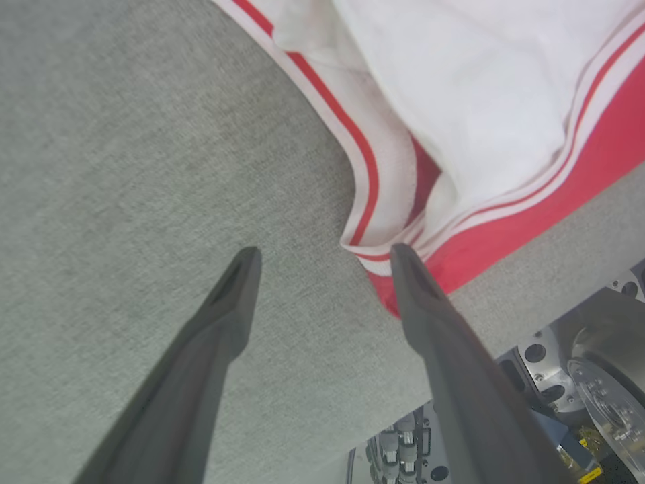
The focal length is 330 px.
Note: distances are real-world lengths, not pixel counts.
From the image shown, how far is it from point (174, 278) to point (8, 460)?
0.135 meters

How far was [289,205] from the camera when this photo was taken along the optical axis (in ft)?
0.434

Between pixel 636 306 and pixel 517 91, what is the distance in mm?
399

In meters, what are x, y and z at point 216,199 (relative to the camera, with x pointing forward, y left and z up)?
(0.130, 0.041, 0.017)

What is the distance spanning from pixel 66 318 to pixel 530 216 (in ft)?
0.656

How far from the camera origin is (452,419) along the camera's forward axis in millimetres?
63

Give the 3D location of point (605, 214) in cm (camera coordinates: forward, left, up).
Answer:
(14.8, -13.8, 1.3)

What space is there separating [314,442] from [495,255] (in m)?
0.134

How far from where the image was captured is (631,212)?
5.88 inches

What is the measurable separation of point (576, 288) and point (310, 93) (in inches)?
6.43

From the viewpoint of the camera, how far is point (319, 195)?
13.2cm

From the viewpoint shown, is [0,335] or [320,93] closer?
[320,93]

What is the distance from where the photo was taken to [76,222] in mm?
130

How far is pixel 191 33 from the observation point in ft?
0.375

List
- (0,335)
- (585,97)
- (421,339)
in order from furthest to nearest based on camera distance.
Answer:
(0,335) > (585,97) > (421,339)

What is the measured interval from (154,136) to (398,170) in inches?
3.59

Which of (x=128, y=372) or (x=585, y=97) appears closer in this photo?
(x=585, y=97)

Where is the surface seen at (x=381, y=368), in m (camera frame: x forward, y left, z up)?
(0.164, -0.030, -0.063)

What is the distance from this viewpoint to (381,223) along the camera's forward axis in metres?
0.130

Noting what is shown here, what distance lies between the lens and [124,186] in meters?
0.127

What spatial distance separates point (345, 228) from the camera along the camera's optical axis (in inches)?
5.33

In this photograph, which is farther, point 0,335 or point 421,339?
point 0,335

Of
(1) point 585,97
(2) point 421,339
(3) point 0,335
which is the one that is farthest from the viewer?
(3) point 0,335
